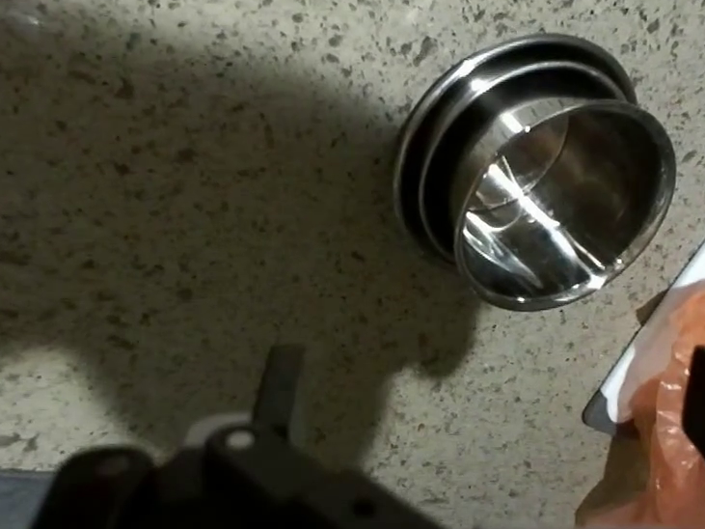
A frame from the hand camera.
how far away is the surface at (33, 326) from the camera in this shot
(Unit: cm)
36.6

At what distance from the camera does the surface at (584, 132) appear (cm)?
34.0

How far into the scene is the surface at (291, 100), counting from the camera (cm)?
33.4

distance the surface at (569, 168) and the surface at (584, 132)
(Unit: cm)
2.2

